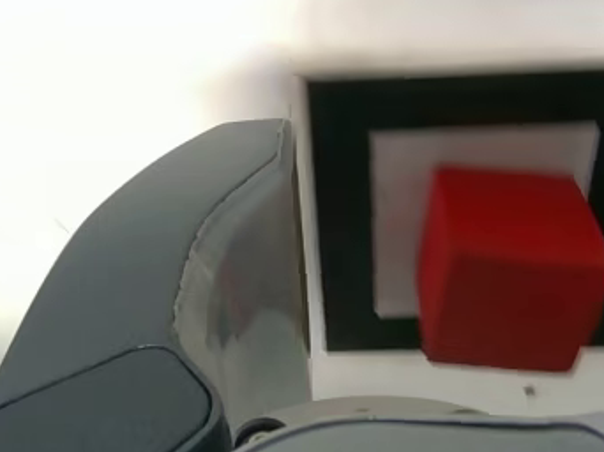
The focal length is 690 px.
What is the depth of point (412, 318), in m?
0.232
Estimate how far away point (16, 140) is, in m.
0.202
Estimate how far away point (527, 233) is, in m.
0.172
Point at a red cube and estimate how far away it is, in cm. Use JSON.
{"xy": [516, 267], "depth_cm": 16.5}
